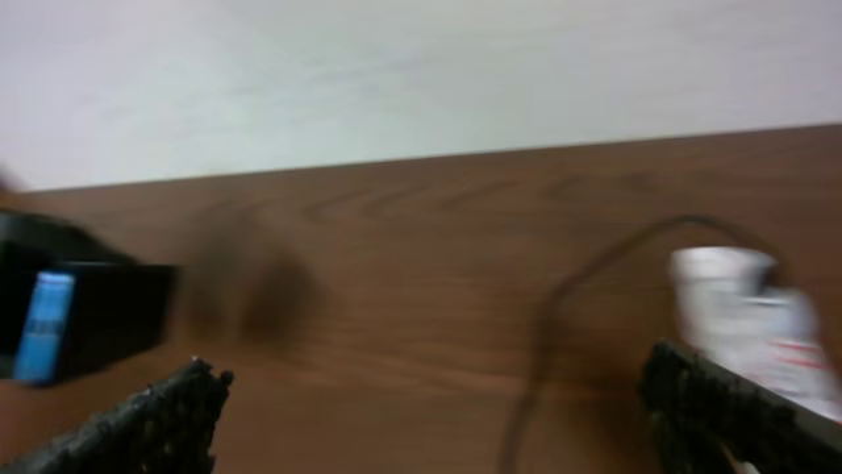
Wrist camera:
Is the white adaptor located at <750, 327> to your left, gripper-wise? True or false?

false

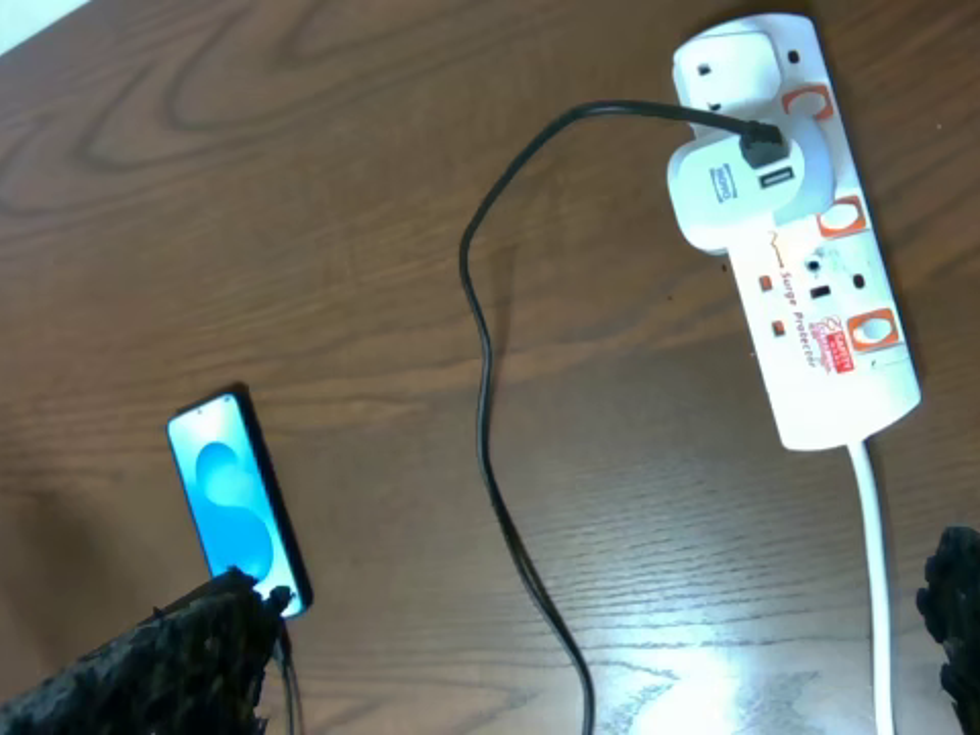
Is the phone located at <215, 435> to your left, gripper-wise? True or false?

true

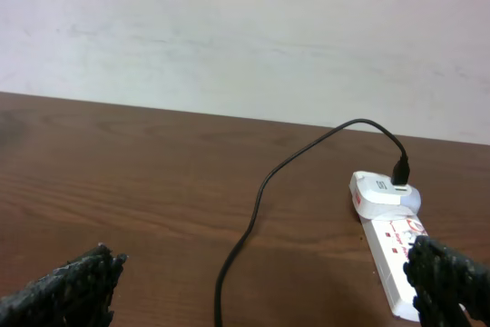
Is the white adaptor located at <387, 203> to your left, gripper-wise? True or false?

false

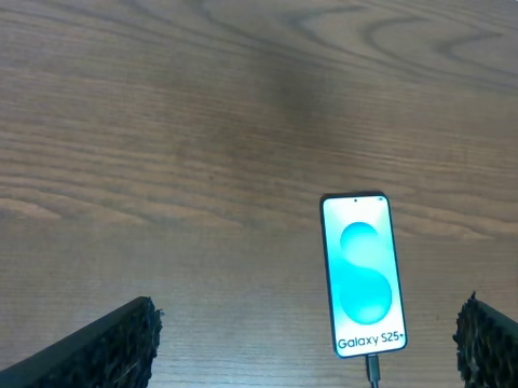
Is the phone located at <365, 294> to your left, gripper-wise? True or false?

false

